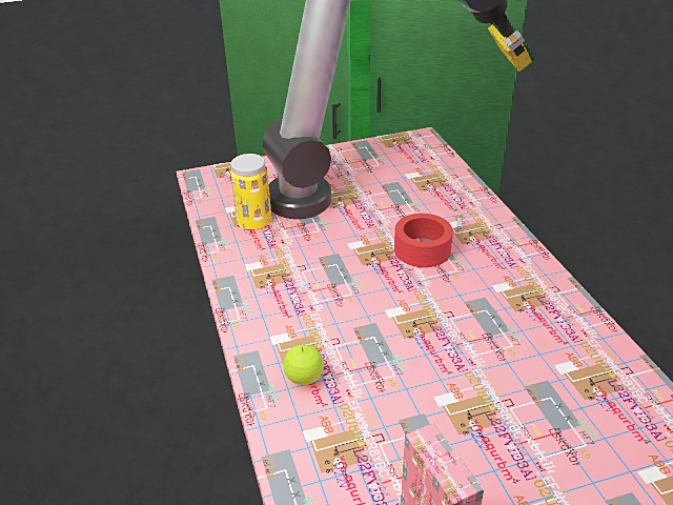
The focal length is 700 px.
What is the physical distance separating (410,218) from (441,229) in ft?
0.201

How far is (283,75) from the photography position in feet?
6.719

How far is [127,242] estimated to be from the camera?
2475 mm

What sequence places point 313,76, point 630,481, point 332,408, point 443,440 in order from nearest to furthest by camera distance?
point 443,440, point 630,481, point 332,408, point 313,76

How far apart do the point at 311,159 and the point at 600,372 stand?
644 mm

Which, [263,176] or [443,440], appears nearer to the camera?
[443,440]

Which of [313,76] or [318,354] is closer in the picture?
[318,354]

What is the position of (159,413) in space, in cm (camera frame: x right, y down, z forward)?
(-47.5, 43.2, 185.4)

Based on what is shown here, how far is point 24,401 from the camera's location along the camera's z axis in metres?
1.895

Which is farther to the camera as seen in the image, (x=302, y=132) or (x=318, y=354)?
(x=302, y=132)

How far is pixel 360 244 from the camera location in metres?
1.344

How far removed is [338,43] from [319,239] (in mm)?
368

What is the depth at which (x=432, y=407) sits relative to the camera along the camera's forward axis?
3.359ft

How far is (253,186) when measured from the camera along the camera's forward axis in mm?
1322

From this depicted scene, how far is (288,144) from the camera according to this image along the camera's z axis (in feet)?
4.369

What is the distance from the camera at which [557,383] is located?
1.058 metres

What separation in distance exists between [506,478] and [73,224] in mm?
2077

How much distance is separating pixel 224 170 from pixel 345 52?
55.4 cm

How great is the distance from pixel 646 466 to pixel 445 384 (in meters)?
0.289

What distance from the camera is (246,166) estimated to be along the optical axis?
1.312m

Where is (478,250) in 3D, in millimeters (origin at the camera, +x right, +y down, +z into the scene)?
(269, -3, 1322)

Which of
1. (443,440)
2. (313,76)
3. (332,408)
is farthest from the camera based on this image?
(313,76)

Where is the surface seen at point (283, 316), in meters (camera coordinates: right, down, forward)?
(-0.091, 0.108, 1.186)
